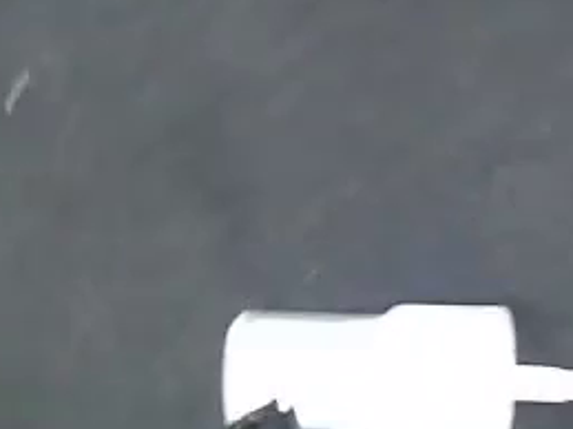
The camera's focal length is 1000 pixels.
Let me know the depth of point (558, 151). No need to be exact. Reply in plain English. Relative to the camera, point (558, 151) sits at a depth of 146 mm.
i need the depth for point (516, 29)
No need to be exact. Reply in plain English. Along the camera's viewing axis, point (516, 29) is 139 mm out.
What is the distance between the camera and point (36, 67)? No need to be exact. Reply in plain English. The z-distance from the camera to point (36, 67) is 144 mm.
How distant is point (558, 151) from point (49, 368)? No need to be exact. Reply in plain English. The distance of point (49, 368) from point (558, 151) is about 85 mm.
